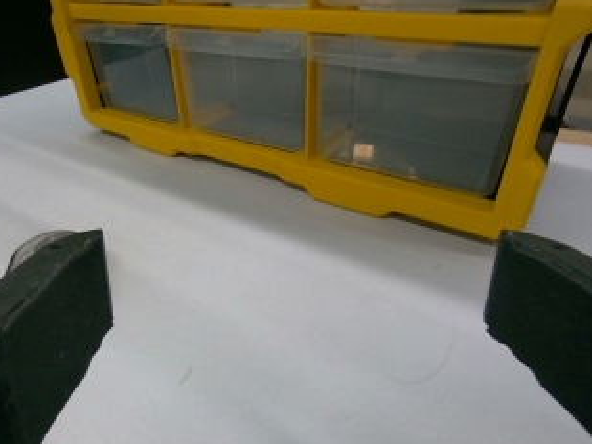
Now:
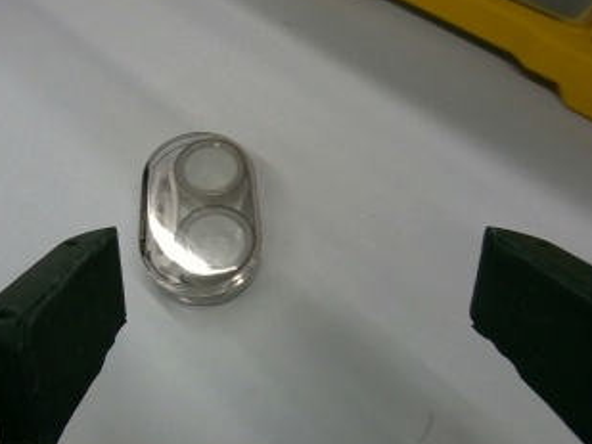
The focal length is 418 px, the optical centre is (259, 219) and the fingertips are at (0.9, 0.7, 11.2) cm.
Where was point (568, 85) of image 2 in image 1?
[308, 185]
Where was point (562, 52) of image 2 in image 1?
[296, 167]
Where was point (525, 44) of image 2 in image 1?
[278, 167]
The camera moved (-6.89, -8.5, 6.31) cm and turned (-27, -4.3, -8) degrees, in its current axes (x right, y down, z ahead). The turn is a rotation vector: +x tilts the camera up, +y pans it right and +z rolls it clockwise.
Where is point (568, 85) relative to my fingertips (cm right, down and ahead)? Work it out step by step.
In image 1: (308, 185)
Lens distortion: small
Corrected for the turn = (308, 185) rotated by (27, 4.3, 8) degrees = (372, -28)
Shift in x = 372 - 568 = -196 px
Pixels from centre = 372 - 259 = 113 px
Depth = (focal length × move right - pixels from centre × move ahead) / shift = (418 × (-6.89) - 113 × 6.31) / (-196) = (-2880.02 - 713.03) / (-196) = -3593.05 / (-196) = 18.3 cm
Right of the camera ≈ 13.7 cm
Down from the camera ≈ -6.0 cm
From the fingertips = (right, down, depth) - fingertips = (13.7, -6.0, 18.3) - (0.9, 0.7, 11.2) = (12.8, -6.7, 7.1) cm
Between the fingers? no
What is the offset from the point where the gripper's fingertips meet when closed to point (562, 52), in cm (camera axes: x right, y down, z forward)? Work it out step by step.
In image 1: (296, 167)
Lens distortion: small
Corrected for the turn = (296, 167) rotated by (27, 4.3, 8) degrees = (363, -55)
Shift in x = 363 - 562 = -199 px
Pixels from centre = 363 - 259 = 104 px
Depth = (focal length × move right - pixels from centre × move ahead) / shift = (418 × (-6.89) - 104 × 6.31) / (-199) = (-2880.02 - 656.24) / (-199) = -3536.26 / (-199) = 17.8 cm
Right of the camera = (x - centre x) × depth / focal length = (562 - 259) × 17.8 / 418 = 12.9 cm
Down from the camera = (y - centre y) × depth / focal length = (52 - 219) × 17.8 / 418 = -7.1 cm
From the fingertips = (right, down, depth) - fingertips = (12.9, -7.1, 17.8) - (0.9, 0.7, 11.2) = (12.0, -7.8, 6.6) cm
Between the fingers? no
